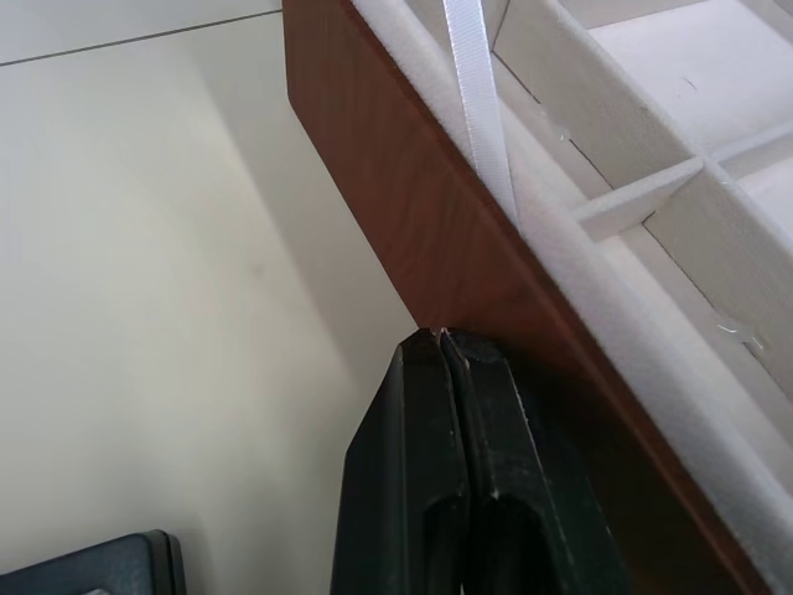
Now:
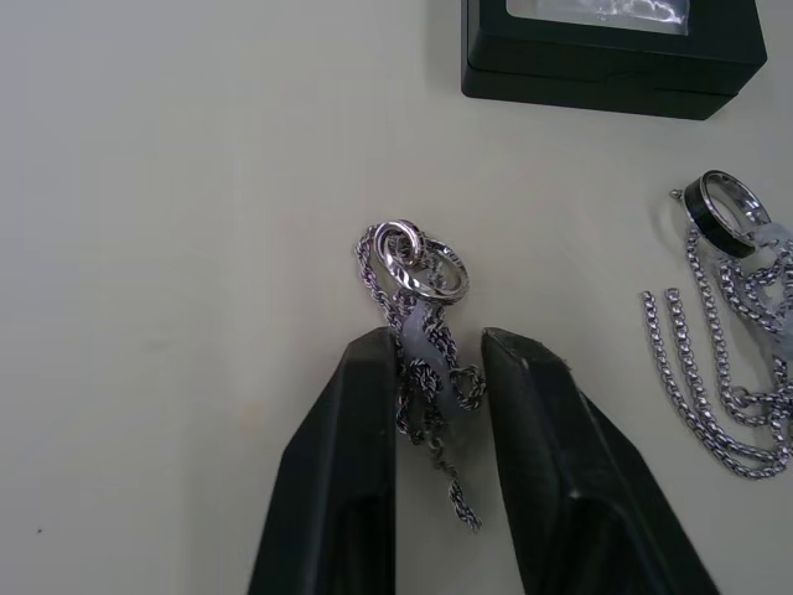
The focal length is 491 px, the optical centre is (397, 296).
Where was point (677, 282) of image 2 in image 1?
out of view
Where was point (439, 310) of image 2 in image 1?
moved
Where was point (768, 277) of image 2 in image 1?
out of view
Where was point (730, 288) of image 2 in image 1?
out of view
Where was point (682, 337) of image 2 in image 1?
out of view
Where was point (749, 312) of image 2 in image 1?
out of view
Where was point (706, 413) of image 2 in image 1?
out of view
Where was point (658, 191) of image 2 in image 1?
out of view
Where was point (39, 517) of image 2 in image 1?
out of view
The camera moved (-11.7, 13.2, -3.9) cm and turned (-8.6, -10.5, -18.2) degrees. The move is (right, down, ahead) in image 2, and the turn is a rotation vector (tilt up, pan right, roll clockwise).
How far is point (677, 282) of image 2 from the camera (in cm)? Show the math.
In image 1: out of view, so can't triangulate
Depth ≈ 11.8 cm
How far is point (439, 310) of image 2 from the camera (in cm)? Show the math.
In image 1: it moved, so can't triangulate
Depth ≈ 10.3 cm
